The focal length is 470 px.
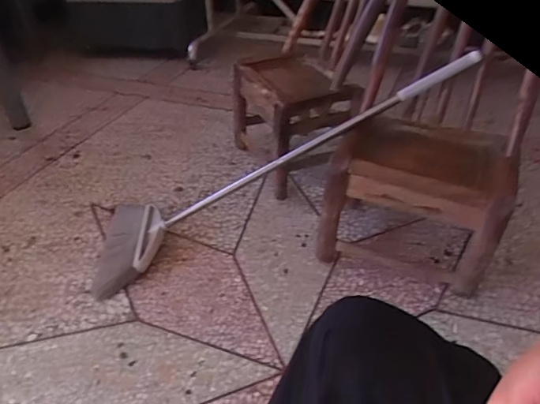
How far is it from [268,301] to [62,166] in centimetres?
91.6

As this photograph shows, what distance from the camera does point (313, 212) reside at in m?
1.338

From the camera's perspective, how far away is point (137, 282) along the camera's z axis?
45.50 inches

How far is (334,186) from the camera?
41.16 inches

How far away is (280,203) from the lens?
137.5 cm

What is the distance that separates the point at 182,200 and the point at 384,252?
1.991 ft

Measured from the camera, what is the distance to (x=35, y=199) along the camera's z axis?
4.748ft

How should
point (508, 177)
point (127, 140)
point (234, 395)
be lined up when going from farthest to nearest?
point (127, 140) → point (508, 177) → point (234, 395)

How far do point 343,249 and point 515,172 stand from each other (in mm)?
423

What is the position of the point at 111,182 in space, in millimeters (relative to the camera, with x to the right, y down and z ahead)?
(-506, -62, 1510)

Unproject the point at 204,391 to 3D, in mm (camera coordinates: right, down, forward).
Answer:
(-129, 371, 923)

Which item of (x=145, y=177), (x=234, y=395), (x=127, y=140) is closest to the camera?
(x=234, y=395)

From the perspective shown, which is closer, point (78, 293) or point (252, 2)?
point (78, 293)

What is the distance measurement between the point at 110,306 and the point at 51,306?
138mm

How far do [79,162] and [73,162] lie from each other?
0.92 inches

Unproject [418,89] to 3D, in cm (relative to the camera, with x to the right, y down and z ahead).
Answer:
(33.9, -25.6, 107.6)

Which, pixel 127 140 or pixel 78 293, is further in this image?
pixel 127 140

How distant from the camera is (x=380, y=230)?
1.299 meters

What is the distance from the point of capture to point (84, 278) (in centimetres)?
117.1

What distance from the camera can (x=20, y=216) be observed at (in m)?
1.384

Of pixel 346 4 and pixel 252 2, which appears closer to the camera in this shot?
pixel 346 4

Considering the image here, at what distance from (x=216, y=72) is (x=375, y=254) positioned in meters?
1.163

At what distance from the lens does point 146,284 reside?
3.780 feet
